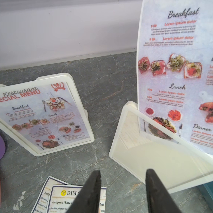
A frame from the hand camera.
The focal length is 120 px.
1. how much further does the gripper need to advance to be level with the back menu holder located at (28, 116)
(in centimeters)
15.3
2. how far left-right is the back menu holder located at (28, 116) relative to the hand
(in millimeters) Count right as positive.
-186
